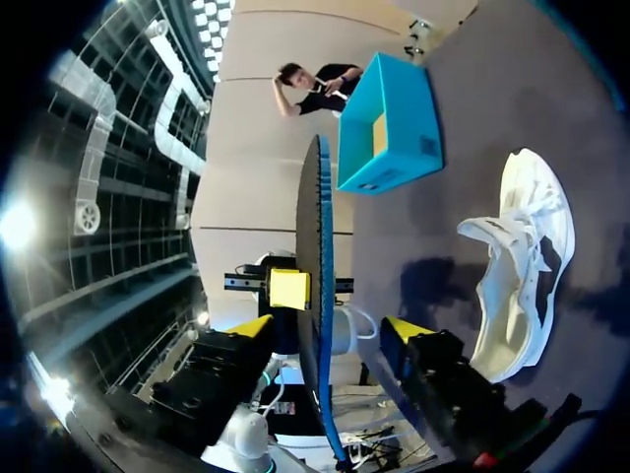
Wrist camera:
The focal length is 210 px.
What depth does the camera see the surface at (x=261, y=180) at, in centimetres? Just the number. 163.4
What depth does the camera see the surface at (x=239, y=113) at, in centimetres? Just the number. 147.4
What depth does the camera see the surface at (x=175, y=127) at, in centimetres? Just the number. 386.5
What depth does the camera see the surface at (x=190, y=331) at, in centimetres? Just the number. 554.0
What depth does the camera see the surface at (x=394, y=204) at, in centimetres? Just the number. 58.7
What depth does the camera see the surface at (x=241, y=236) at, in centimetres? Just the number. 157.7
